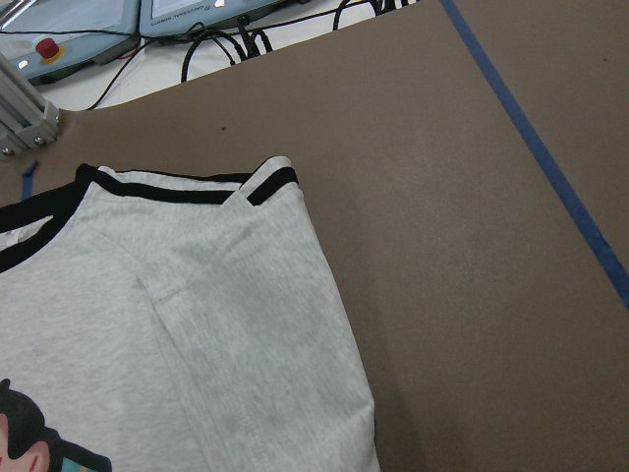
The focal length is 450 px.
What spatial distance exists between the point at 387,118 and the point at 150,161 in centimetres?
19.9

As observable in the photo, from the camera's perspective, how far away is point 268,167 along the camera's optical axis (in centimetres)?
29.8

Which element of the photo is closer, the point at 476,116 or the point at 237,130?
the point at 476,116

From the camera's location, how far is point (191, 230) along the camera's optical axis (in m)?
0.33

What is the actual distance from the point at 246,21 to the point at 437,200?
458mm

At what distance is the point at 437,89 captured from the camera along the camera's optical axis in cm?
35.2

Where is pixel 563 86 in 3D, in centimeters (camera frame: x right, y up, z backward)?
(17.9, 10.7, -32.7)

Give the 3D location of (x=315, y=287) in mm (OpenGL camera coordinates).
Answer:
(0, -31, -263)

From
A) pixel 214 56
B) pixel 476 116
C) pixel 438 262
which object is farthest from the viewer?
pixel 214 56

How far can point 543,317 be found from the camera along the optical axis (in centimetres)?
24.8

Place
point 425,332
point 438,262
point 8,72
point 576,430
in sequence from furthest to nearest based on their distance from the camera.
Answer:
point 8,72 → point 438,262 → point 425,332 → point 576,430

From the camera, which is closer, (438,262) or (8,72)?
(438,262)

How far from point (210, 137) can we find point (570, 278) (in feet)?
0.94

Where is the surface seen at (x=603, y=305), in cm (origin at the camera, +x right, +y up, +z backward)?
(15.5, -3.8, -24.5)

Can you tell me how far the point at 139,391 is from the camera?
276mm

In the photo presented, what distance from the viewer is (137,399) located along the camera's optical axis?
0.27 meters

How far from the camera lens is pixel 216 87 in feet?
1.36

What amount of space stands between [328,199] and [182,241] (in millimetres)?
105

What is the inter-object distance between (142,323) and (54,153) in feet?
0.69

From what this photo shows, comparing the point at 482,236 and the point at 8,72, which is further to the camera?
the point at 8,72

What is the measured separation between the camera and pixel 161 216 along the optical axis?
343 millimetres

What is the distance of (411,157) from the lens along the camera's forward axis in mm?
324

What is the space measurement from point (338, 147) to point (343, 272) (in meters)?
0.11
